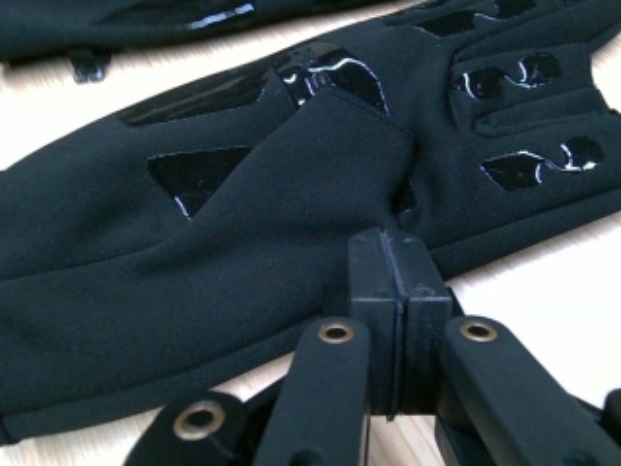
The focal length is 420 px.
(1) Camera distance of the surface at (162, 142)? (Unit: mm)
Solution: Its depth is about 132 millimetres.
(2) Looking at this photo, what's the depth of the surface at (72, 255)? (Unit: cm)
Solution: It's 11.6 centimetres away.
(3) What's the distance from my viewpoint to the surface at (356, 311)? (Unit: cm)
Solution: It's 7.6 centimetres away.
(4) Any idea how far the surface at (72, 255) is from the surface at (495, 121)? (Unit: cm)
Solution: Around 13.9 centimetres, point to point.
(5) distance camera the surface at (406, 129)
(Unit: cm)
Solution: Estimated at 14.0 centimetres.
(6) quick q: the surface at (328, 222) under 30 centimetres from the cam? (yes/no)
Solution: yes
